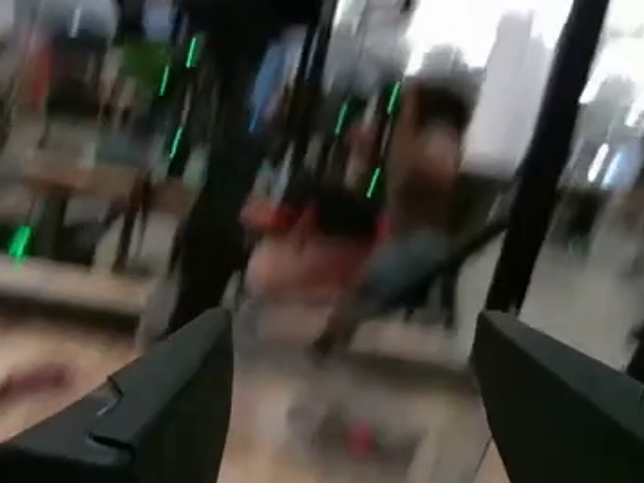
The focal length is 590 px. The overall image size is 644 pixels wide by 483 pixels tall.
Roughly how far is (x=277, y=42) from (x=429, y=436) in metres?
0.430

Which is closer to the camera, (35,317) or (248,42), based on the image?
(248,42)

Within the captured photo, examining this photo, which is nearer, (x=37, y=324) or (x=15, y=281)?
(x=37, y=324)

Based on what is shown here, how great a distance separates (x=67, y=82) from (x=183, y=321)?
15.685ft

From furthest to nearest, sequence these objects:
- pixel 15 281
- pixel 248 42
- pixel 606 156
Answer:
1. pixel 606 156
2. pixel 15 281
3. pixel 248 42

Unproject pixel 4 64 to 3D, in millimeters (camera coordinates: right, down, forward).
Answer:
(-2612, -1458, 4747)

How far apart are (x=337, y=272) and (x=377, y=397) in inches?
5.95

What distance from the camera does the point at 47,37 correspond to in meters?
4.719

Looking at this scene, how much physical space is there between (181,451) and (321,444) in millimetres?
509

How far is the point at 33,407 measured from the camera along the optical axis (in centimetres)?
51.4

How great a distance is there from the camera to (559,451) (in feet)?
0.257

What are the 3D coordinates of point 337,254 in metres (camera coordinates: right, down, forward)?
(0.017, 0.014, 0.677)

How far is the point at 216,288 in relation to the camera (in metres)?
0.678

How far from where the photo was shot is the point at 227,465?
0.495m

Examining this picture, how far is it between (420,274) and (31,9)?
16.582ft

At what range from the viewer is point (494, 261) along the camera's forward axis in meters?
0.695

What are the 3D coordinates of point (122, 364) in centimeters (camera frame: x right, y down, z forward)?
(-21.4, 13.1, 62.4)

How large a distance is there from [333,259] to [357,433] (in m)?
0.194

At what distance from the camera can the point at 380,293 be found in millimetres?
688

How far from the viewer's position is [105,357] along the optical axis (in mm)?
634

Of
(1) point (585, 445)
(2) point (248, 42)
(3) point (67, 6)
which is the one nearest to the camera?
(1) point (585, 445)

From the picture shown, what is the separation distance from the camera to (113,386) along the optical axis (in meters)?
0.074
